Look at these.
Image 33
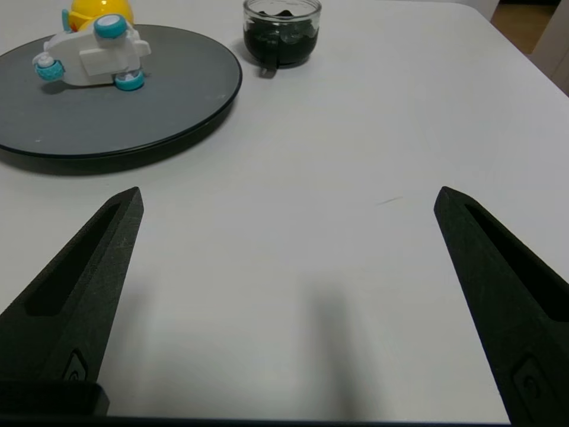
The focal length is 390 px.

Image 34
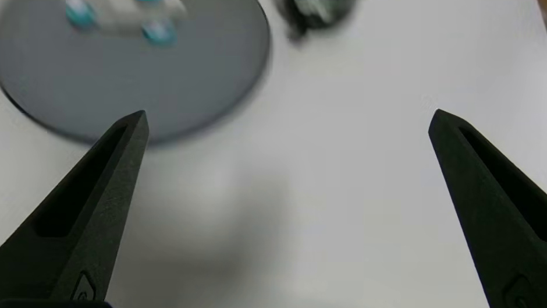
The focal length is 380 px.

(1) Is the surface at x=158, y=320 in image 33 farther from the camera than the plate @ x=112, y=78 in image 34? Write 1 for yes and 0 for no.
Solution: 0
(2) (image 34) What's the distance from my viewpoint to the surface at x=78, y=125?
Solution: approximately 25.2 cm
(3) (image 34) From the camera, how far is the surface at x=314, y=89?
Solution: approximately 33.9 cm
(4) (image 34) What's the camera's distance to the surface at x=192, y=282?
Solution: approximately 23.3 cm
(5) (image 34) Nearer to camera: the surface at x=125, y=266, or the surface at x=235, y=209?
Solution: the surface at x=125, y=266
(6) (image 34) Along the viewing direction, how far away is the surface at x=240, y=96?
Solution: approximately 29.9 cm
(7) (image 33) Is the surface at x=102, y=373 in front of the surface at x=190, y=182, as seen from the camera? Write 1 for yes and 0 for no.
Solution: 1
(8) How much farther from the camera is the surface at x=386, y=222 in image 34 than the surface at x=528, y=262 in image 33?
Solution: 19.1 cm
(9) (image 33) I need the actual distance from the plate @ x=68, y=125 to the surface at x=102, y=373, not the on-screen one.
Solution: approximately 20.8 cm
